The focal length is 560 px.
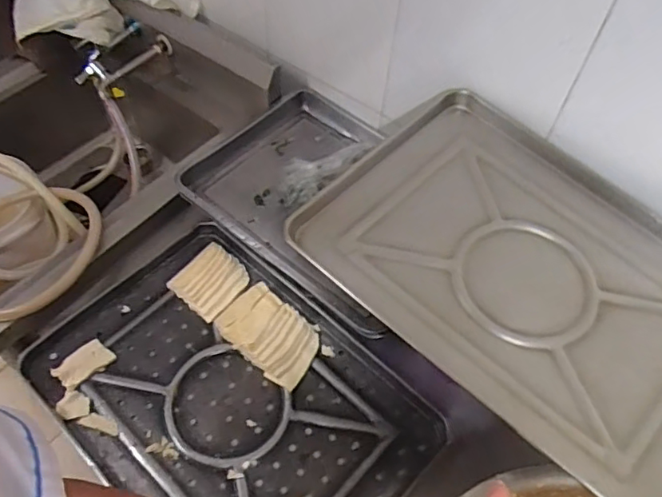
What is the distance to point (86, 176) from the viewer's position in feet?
4.46

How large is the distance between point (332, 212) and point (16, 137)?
0.91m

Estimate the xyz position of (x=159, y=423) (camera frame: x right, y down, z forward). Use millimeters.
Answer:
(-263, 267, 843)

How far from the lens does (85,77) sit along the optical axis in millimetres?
1123

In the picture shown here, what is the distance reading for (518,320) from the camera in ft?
2.49

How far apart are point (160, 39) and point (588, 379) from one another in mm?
1036

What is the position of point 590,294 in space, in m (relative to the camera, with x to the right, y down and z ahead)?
(0.355, 0.063, 0.790)

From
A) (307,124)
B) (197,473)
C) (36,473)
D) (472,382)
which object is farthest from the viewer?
(307,124)

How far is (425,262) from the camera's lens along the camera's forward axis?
80.0 cm

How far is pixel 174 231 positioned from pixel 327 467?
1.608 feet

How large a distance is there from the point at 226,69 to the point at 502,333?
0.76 m

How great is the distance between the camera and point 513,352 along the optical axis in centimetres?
73.4

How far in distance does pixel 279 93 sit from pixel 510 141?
0.47m

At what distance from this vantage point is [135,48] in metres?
1.23

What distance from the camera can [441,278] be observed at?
0.79 metres

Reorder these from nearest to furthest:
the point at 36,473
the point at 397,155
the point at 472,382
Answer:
1. the point at 36,473
2. the point at 472,382
3. the point at 397,155

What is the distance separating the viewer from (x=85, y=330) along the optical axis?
90.4cm

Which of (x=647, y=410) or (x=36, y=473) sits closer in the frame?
(x=36, y=473)

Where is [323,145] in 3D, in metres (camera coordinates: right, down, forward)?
(-0.017, -0.211, 1.150)

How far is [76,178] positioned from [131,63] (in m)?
0.34

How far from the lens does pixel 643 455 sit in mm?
652

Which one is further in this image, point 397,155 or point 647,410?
point 397,155

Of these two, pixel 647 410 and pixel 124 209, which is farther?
pixel 124 209
